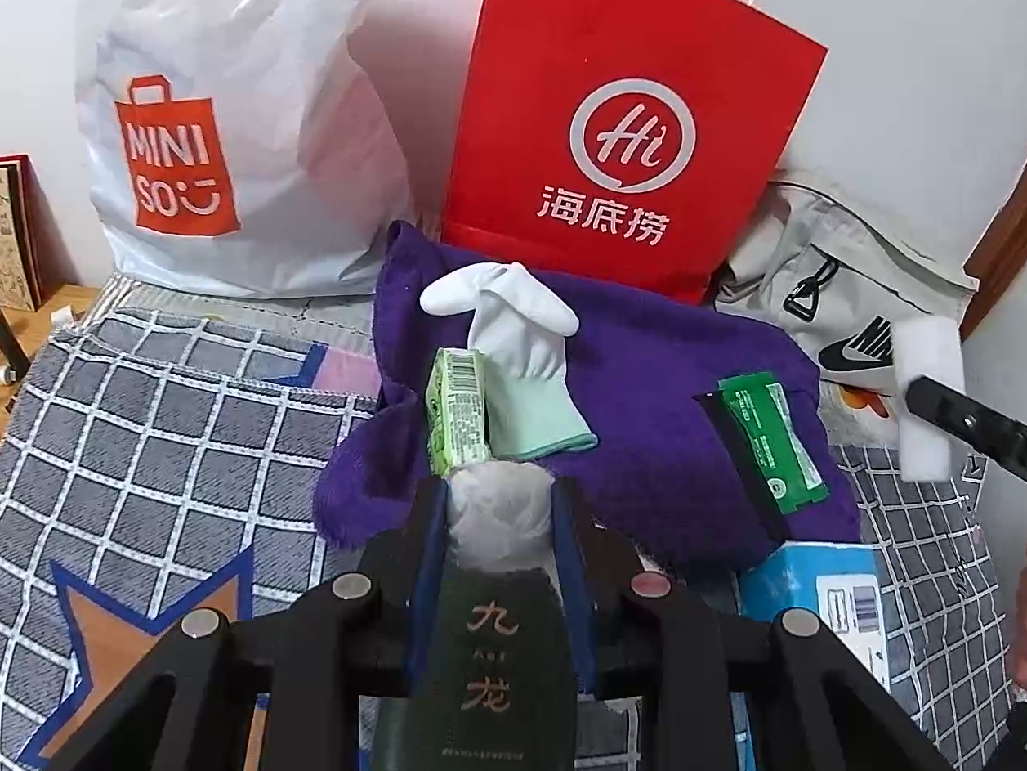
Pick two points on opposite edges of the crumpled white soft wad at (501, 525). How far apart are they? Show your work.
Real size ~ 2.8 cm
Edge pixels: (499, 460), (503, 572)
Apparent size = sqrt((503 - 499)**2 + (572 - 460)**2) = 112 px
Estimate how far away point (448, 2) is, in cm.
32.4
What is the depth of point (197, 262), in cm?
29.1
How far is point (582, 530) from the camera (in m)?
0.10
